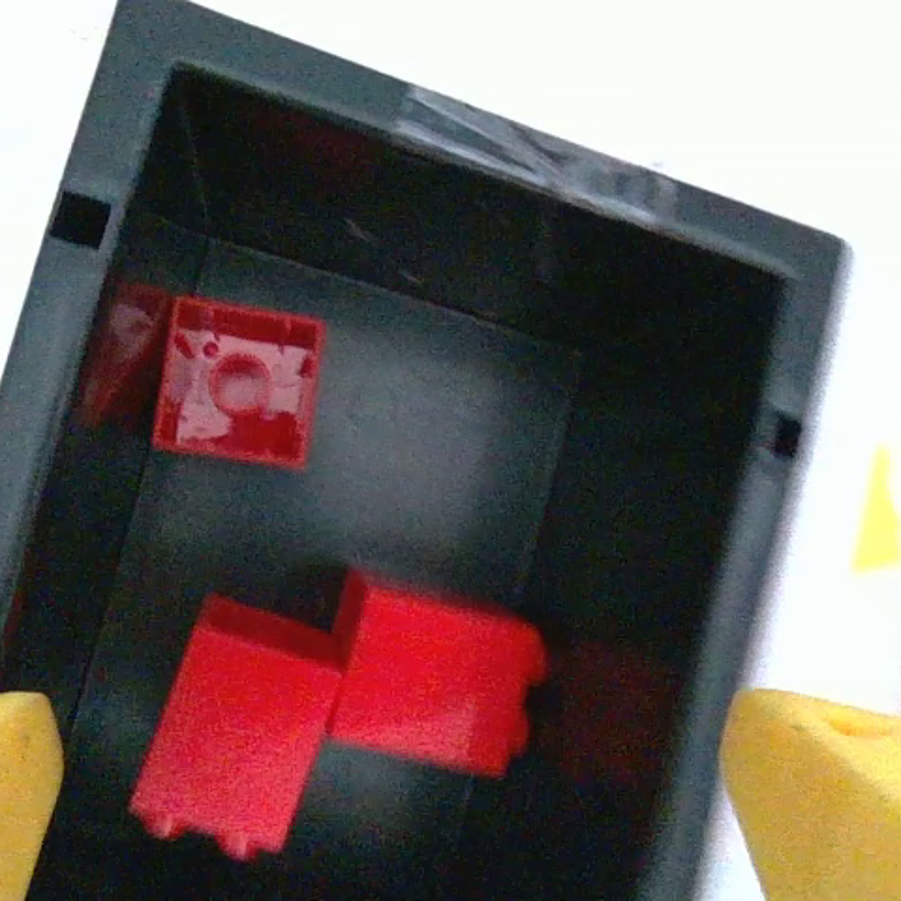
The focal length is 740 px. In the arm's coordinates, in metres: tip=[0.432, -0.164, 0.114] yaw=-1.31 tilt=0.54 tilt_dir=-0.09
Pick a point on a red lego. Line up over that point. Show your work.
Red lego: at (442, 671)
Going straight down, the gripper lands at: (322, 629)
Gap right in the picture: about 0.023 m
Gap up in the picture: about -0.007 m
Picture right, in the arm's axes = (cos(yaw), sin(yaw)) = (cos(-1.31), sin(-1.31)) = (0.258, -0.966)
Picture up, in the arm's axes = (-sin(yaw), cos(yaw)) = (0.966, 0.258)
Move = gap right * picture right + gap up * picture up = 0.023 * (0.258, -0.966) + (-0.007) * (0.966, 0.258) = (-0.001, -0.024) m
Target = tip + move = (0.432, -0.164) + (-0.001, -0.024) = (0.431, -0.188) m
Length of the move = sqrt((-0.001)^2 + (-0.024)^2) = 0.024 m
Lined up before moving (within 0.02 m)? 0.024 >= 0.02, so no
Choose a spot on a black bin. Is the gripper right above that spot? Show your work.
Black bin: at (575, 338)
Going straight down, the gripper lands at: (322, 629)
Gap right in the picture: about 0.063 m
Gap up in the picture: about 0.067 m
Picture right, in the arm's axes = (cos(yaw), sin(yaw)) = (cos(-1.31), sin(-1.31)) = (0.258, -0.966)
Picture up, in the arm's axes = (-sin(yaw), cos(yaw)) = (0.966, 0.258)
Move = gap right * picture right + gap up * picture up = 0.063 * (0.258, -0.966) + 0.067 * (0.966, 0.258) = (0.081, -0.044) m
Target = tip + move = (0.432, -0.164) + (0.081, -0.044) = (0.513, -0.208) m
Length of the move = sqrt(0.081^2 + (-0.044)^2) = 0.092 m
Lined up (within 0.02 m)? 0.092 >= 0.02, so no
